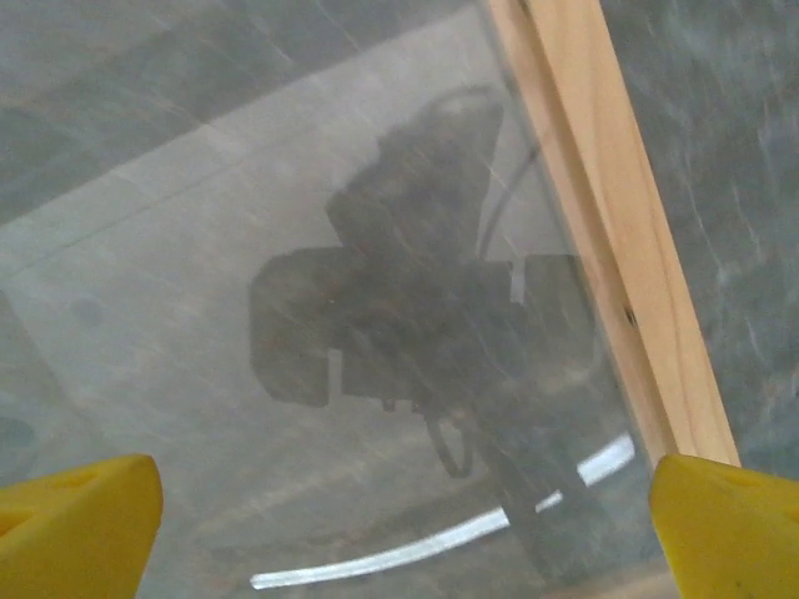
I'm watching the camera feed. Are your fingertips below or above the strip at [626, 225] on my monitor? Below.
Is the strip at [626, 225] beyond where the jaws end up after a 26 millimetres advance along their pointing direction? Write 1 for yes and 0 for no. 1
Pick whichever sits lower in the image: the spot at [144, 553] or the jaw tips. The spot at [144, 553].
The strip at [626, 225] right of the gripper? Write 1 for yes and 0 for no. 1
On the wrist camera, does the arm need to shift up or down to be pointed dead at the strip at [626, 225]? Up.
